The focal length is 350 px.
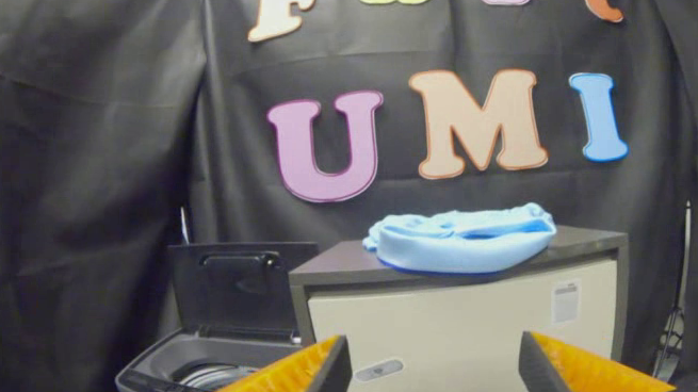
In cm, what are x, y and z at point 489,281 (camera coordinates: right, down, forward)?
(14.2, 10.4, 33.2)

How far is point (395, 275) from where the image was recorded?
1.159 feet

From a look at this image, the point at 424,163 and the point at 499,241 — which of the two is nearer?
the point at 499,241

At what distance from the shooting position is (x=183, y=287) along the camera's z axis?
0.679 meters

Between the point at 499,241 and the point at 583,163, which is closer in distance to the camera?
the point at 499,241

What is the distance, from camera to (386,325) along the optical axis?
34.4 cm

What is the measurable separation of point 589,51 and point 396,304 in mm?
997

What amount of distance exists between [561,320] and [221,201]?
84.0 centimetres

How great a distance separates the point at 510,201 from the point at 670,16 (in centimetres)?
104.4

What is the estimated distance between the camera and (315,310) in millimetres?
357

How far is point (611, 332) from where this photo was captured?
0.305 metres

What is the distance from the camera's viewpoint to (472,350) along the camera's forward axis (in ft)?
1.078

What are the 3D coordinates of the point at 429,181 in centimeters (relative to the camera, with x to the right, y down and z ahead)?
(19.6, -4.1, 83.6)

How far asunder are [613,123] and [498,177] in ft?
1.288

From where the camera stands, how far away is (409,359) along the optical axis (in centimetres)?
33.8

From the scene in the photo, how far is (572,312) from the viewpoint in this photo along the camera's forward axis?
31.4 centimetres

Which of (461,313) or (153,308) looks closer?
(461,313)

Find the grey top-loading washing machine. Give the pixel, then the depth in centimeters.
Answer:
[189, 369], 65.1 centimeters

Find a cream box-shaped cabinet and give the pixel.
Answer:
(460, 353)
